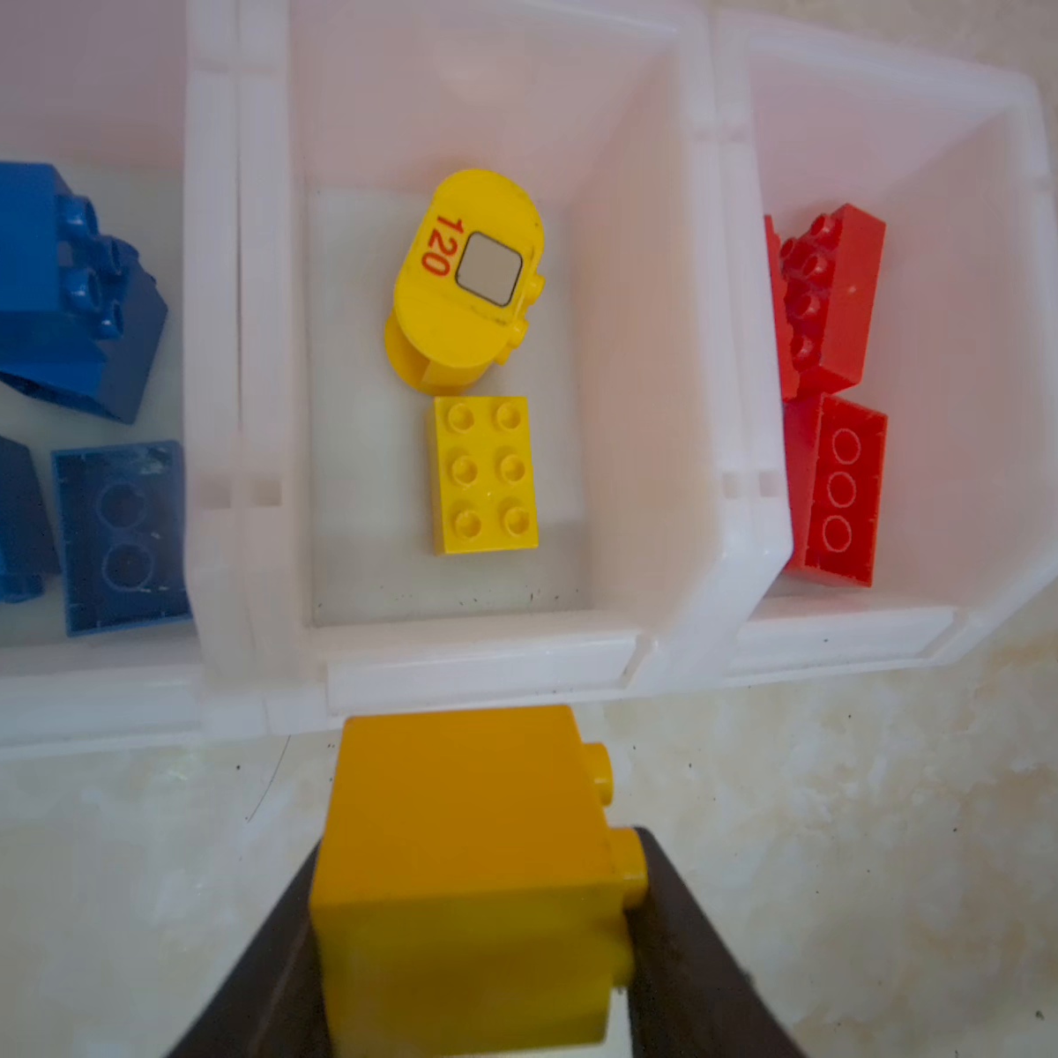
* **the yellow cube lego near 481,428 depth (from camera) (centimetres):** 19
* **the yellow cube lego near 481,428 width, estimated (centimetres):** 3
